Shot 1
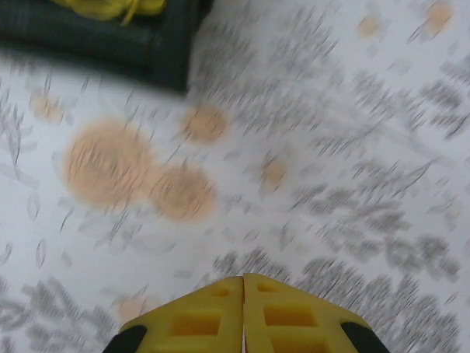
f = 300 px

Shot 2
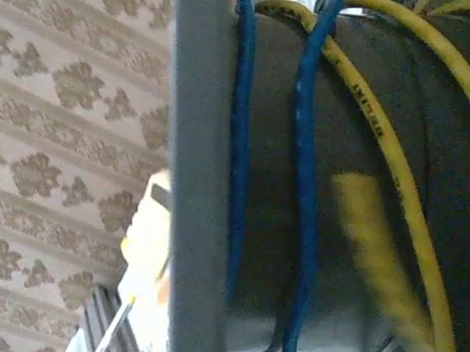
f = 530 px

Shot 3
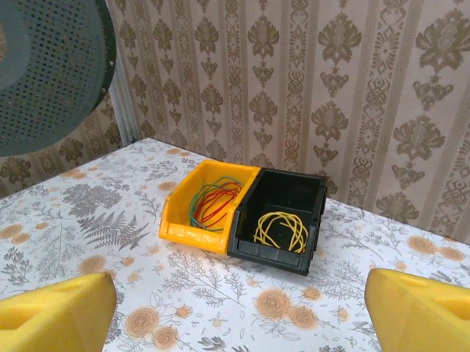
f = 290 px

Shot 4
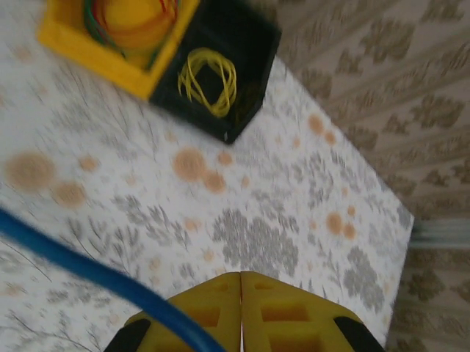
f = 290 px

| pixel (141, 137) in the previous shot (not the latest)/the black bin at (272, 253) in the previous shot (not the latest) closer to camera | the black bin at (272, 253) in the previous shot (not the latest) |
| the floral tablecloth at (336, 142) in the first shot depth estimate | 169 millimetres |
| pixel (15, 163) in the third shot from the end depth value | 719 millimetres |
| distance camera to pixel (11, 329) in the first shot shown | 160 millimetres |
